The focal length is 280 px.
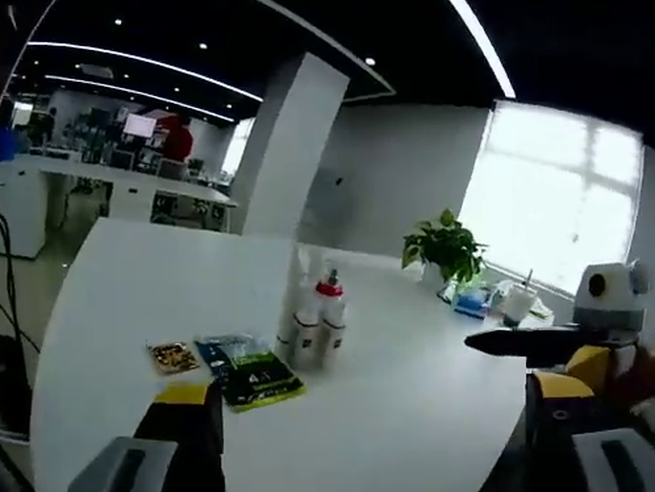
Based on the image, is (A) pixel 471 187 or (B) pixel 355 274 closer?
(B) pixel 355 274

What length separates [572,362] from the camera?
0.10 meters

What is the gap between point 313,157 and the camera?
2.92 m

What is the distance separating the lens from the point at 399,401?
0.35 metres

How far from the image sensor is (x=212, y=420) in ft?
0.25

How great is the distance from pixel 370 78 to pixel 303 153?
1.26m

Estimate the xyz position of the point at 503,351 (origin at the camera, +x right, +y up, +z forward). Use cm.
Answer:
(15.4, -9.5, 19.9)

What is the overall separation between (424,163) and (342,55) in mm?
1534

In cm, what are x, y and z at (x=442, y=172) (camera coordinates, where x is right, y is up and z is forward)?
(116.8, 76.7, 263.3)

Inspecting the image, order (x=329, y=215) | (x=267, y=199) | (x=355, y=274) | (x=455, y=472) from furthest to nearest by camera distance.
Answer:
(x=329, y=215) → (x=267, y=199) → (x=355, y=274) → (x=455, y=472)

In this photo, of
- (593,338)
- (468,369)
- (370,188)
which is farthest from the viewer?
(370,188)

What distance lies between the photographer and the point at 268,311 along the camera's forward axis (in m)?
0.55

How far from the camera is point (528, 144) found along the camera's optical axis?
6.596ft

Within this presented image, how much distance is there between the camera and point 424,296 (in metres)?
1.02

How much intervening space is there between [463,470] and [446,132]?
120.84 inches

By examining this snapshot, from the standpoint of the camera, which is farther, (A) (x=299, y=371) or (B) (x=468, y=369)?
(B) (x=468, y=369)

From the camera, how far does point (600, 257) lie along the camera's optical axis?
145.5 centimetres

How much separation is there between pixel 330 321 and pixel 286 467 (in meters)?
0.22

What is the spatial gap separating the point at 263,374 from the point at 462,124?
302.9 centimetres

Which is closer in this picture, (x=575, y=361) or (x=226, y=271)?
(x=575, y=361)

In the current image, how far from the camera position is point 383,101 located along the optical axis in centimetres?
328.3

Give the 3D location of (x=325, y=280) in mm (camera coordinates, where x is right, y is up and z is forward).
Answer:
(-3, -52, 416)

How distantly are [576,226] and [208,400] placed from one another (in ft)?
8.67
